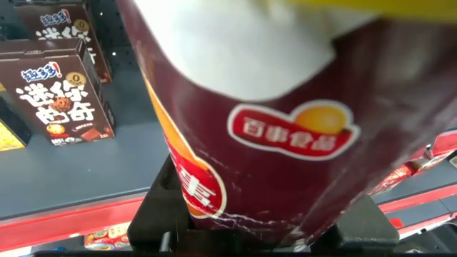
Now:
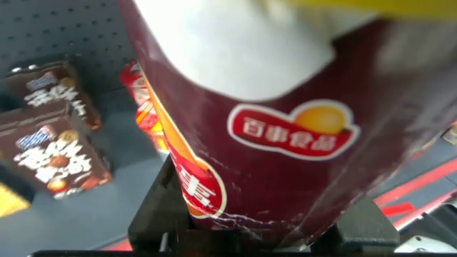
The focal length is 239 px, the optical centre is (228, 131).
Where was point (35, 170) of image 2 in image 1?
[36, 108]
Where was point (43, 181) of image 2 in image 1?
[43, 122]
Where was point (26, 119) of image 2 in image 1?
[34, 50]
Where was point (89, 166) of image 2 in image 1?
[92, 117]
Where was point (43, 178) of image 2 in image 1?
[44, 118]
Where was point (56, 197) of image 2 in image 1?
[54, 142]
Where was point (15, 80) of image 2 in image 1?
[27, 11]
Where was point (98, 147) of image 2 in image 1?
[105, 99]
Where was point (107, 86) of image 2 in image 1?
[122, 40]
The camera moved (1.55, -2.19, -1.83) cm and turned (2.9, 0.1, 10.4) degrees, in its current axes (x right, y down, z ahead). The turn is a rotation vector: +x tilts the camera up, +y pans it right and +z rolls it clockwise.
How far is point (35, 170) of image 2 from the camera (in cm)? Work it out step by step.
Match in image 1: (36, 108)
Lens distortion: small
Corrected for the turn = (36, 108) rotated by (-2.9, -0.1, -10.4) degrees = (35, 155)
Disparity in y = 155 - 170 = -15 px
Pixels from centre = 155 - 131 = 24 px
Depth = (focal length * move down - pixels from centre * move ahead) / disparity = (239 * (-2.19) - 24 * (-1.83)) / (-15) = (-523.41 - (-43.92)) / (-15) = -479.49 / (-15) = 32.0 cm
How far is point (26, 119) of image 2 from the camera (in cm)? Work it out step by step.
Match in image 1: (34, 50)
Lens distortion: small
Corrected for the turn = (34, 50) rotated by (-2.9, -0.1, -10.4) degrees = (25, 99)
Disparity in y = 99 - 119 = -20 px
Pixels from centre = 99 - 131 = -32 px
Depth = (focal length * move down - pixels from centre * move ahead) / disparity = (239 * (-2.19) - (-32) * (-1.83)) / (-20) = (-523.41 - 58.56) / (-20) = -581.97 / (-20) = 29.1 cm
